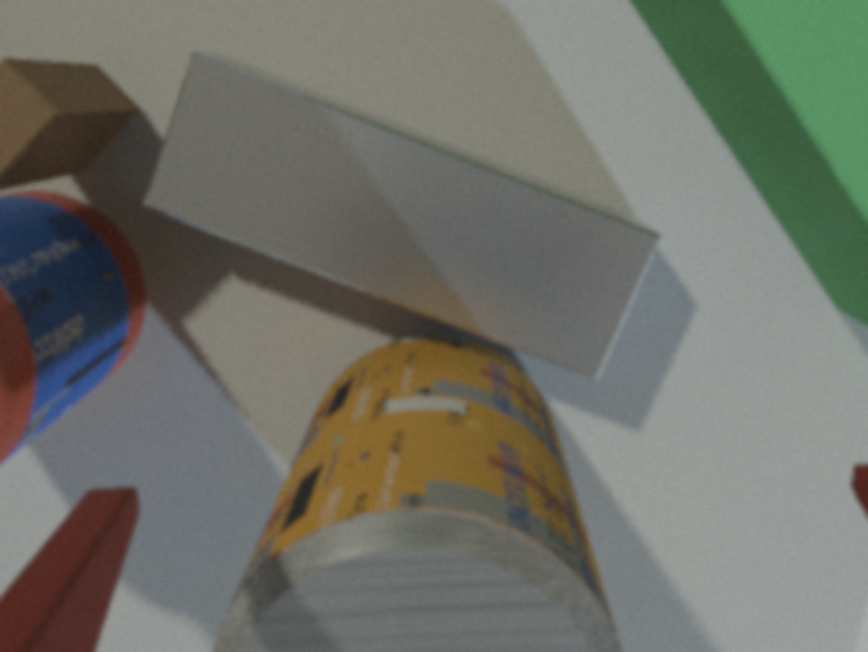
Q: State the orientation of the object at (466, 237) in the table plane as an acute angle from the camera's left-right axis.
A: 21 degrees
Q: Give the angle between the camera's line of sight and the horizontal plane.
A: 77 degrees
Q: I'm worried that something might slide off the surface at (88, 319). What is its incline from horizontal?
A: 90 degrees
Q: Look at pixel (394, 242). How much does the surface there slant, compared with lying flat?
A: 0 degrees
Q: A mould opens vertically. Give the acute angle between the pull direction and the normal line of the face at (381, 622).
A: 0 degrees
